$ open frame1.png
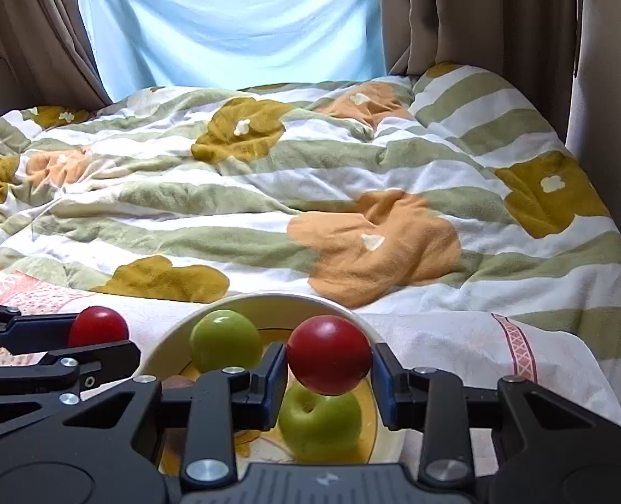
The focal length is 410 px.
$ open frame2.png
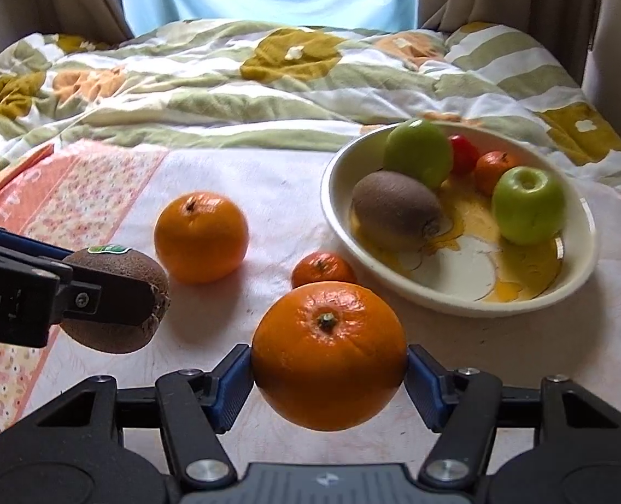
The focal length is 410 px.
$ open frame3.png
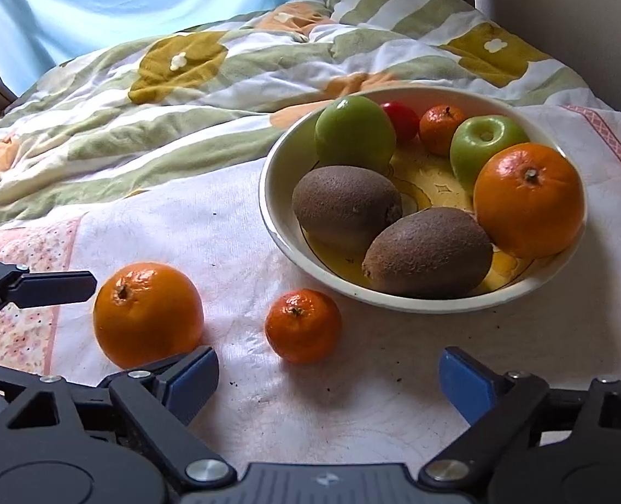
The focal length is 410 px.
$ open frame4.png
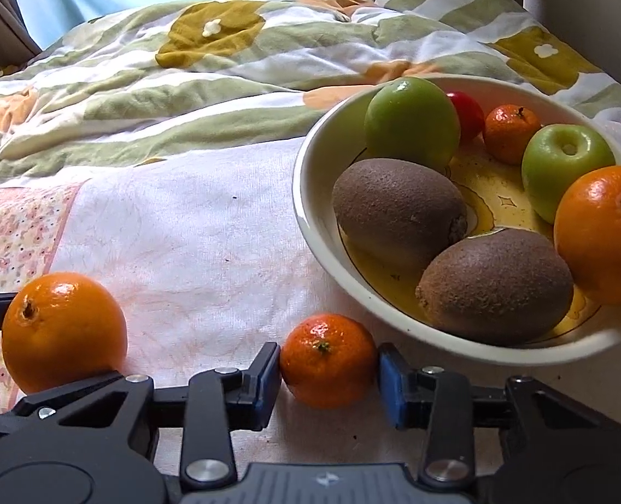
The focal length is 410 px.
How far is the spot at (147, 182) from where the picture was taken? Around 0.262 m.
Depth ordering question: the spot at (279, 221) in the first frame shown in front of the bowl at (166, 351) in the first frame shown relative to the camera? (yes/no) No.
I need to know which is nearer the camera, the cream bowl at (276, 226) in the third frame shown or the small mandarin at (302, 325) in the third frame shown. The small mandarin.
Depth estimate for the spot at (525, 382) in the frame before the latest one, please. Around 0.084 m.
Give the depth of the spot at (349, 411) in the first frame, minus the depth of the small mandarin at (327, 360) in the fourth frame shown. 0.101 m.
